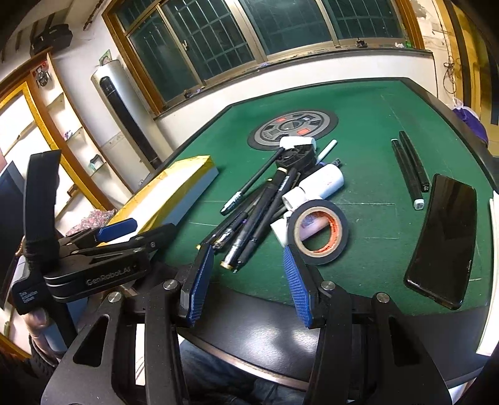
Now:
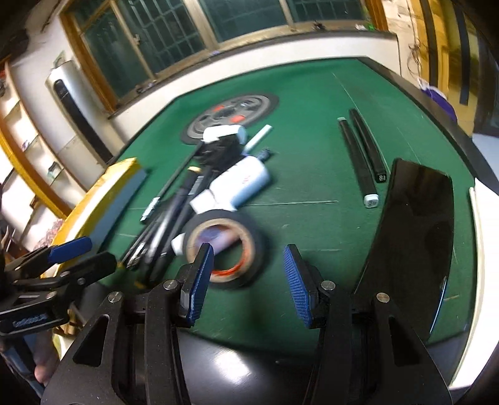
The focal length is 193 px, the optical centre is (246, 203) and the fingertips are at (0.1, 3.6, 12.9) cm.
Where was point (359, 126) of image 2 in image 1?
[407, 145]
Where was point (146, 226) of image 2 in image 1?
[229, 215]
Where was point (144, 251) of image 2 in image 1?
[231, 236]
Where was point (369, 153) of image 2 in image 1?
[416, 168]
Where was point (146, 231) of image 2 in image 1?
[232, 219]
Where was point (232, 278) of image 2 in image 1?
[324, 255]
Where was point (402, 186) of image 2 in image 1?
[440, 195]
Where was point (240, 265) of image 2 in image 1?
[330, 245]
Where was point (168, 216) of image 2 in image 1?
[259, 206]
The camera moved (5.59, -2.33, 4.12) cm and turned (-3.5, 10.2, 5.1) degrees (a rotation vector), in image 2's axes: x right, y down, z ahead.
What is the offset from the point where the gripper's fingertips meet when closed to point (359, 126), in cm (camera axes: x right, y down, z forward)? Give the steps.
Match in image 1: (407, 145)
Lens distortion: too large to triangulate
Depth by eye ≈ 20.2 cm
Right of the camera ≈ 14.5 cm
Down from the camera ≈ -10.0 cm
From the fingertips = (right, down, depth) - fingertips = (14.5, -10.0, 20.2) - (0.1, 3.6, 12.9) = (14.4, -13.6, 7.3) cm
Between the fingers? no
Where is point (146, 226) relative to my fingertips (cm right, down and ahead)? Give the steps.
Match in image 1: (229, 215)
Lens distortion: too large to triangulate
Depth by eye ≈ 21.2 cm
Right of the camera ≈ -12.3 cm
Down from the camera ≈ 2.8 cm
From the fingertips = (right, down, depth) - fingertips = (-12.3, 2.8, 21.2) - (0.1, 3.6, 12.9) = (-12.4, -0.8, 8.3) cm
Between the fingers? no
